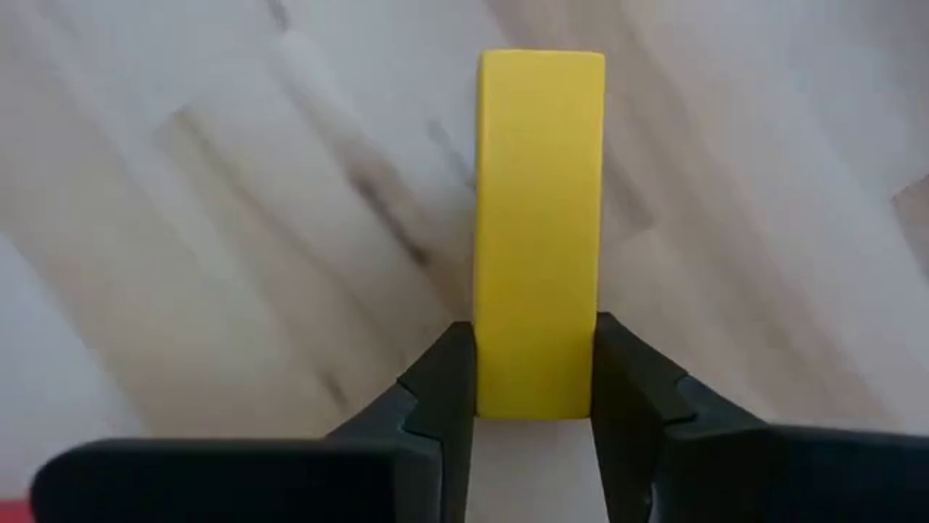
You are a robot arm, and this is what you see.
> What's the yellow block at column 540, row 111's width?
0.9 in
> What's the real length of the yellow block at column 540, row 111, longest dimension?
2.7 in
